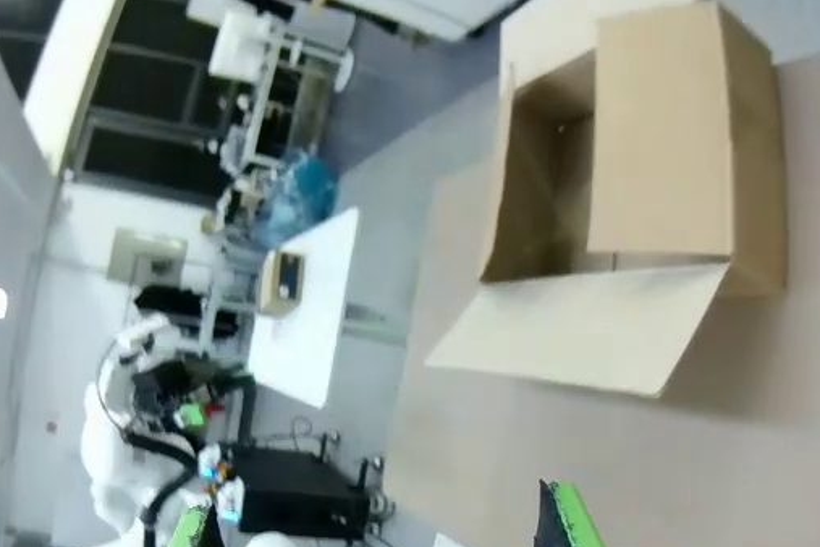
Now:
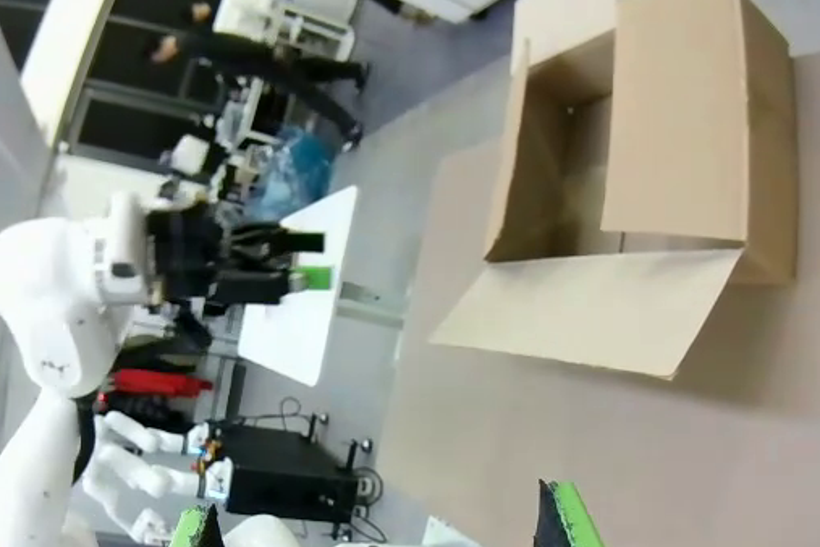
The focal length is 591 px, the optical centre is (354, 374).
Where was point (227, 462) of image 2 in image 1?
[238, 482]
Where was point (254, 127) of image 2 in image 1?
[258, 150]
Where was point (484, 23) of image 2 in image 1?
[480, 40]
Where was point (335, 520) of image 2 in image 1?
[348, 537]
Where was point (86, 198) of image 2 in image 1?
[93, 225]
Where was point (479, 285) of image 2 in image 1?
[475, 305]
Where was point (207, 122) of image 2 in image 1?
[211, 147]
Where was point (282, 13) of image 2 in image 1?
[281, 37]
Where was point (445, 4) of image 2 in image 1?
[442, 23]
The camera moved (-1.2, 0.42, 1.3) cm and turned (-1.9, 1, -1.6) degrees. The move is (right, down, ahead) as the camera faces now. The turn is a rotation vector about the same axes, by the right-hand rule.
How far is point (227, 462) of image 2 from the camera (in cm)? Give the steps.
Same point in image 1: (238, 482)
Lens distortion: small
Corrected for the turn = (238, 482) rotated by (1.9, -1, 1.6) degrees = (225, 459)
Disparity in y = 459 - 462 = -3 px, too small to triangulate
Depth by eye ~ 267.0 cm
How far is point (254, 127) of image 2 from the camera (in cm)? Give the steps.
Same point in image 1: (258, 150)
Lens distortion: too large to triangulate
Depth by eye ~ 537.2 cm
